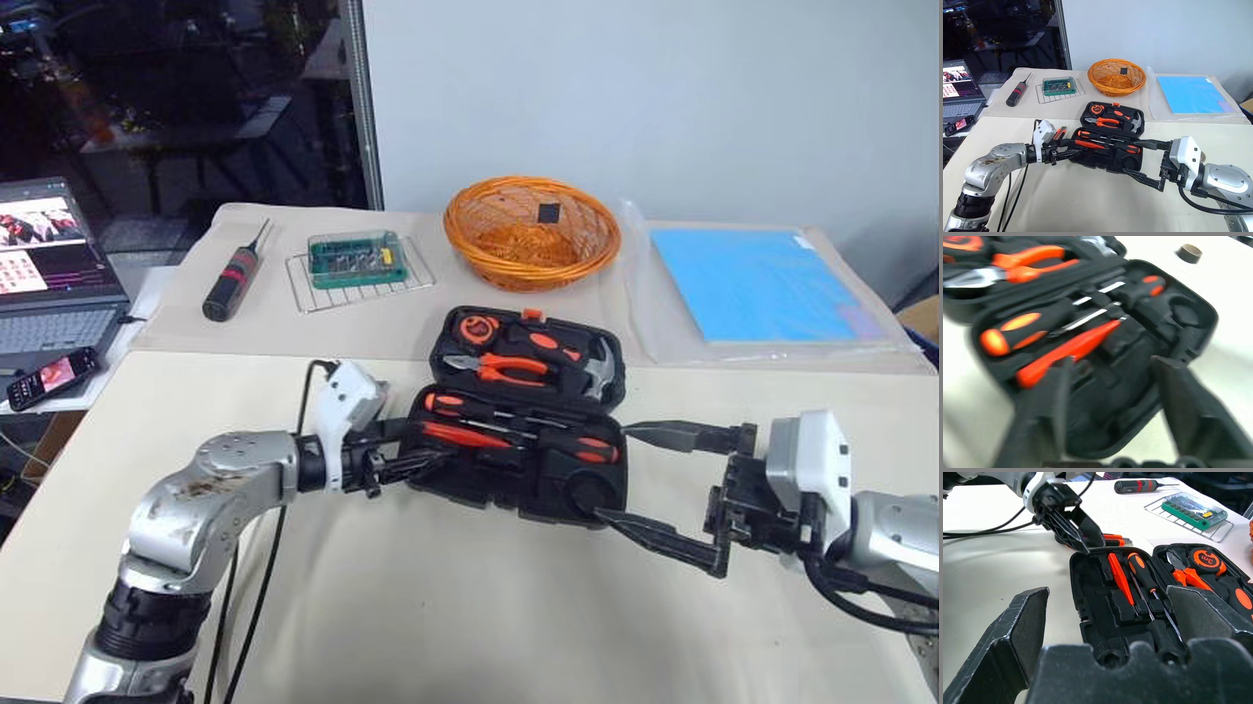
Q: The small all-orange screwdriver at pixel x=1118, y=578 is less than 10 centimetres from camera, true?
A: Nope.
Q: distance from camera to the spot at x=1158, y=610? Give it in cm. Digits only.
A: 24.9
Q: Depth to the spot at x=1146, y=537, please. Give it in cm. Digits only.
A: 41.3
